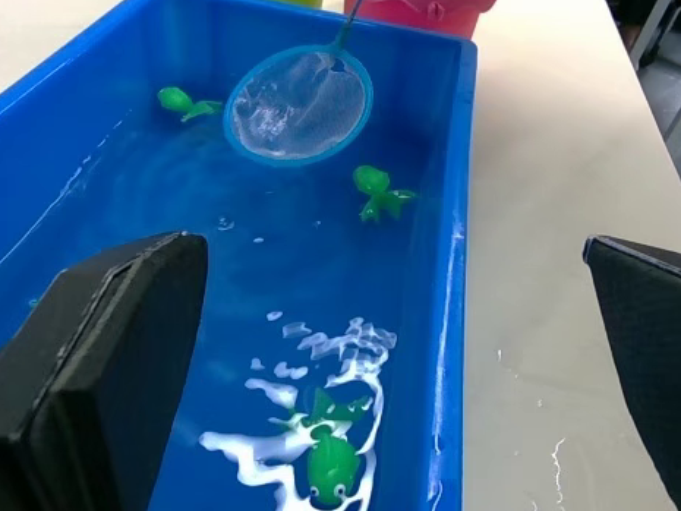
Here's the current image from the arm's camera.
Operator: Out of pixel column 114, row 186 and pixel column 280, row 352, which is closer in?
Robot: Should be pixel column 280, row 352.
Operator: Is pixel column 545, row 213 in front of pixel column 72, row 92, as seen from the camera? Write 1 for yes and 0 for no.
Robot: 0
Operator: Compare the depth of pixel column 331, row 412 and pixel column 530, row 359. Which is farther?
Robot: Pixel column 530, row 359, I'd say.
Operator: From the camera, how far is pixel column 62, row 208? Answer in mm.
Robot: Estimated at 273 millimetres.
